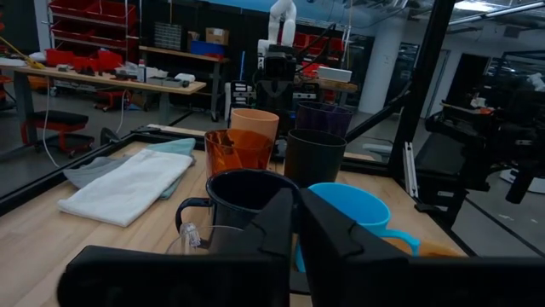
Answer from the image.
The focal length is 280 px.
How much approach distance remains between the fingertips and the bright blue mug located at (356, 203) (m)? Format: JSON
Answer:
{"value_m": 0.166}
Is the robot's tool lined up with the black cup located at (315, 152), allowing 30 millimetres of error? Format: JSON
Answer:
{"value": false}
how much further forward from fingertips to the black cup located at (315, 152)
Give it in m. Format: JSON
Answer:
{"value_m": 0.214}
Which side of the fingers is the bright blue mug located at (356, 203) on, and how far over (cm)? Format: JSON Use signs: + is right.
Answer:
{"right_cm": 7.8}
